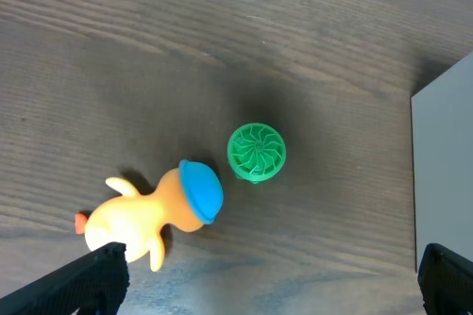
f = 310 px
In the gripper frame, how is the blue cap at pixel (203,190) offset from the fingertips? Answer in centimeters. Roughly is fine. left 5 cm, down 6 cm, forward 13 cm
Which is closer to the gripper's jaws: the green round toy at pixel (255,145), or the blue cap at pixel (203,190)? the blue cap
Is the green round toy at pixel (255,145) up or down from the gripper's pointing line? down
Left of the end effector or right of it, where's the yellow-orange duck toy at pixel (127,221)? left
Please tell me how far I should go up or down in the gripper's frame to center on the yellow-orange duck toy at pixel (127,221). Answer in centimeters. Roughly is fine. down 7 cm
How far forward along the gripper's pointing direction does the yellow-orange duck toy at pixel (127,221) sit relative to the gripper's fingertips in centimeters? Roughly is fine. approx. 10 cm
